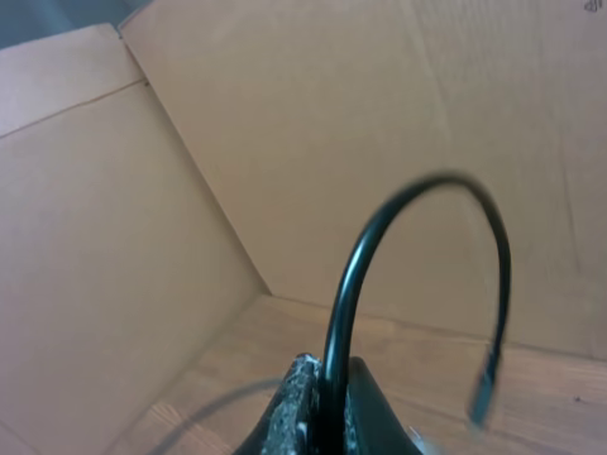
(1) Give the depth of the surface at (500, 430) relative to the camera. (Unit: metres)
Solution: 0.59 metres
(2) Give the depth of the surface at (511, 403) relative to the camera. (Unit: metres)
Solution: 0.61 metres
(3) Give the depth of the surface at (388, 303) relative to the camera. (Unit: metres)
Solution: 0.86 metres
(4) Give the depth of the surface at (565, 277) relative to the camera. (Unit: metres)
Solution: 0.55 metres
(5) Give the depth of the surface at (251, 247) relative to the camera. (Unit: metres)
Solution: 1.09 metres
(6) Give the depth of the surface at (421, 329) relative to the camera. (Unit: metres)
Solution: 0.83 metres
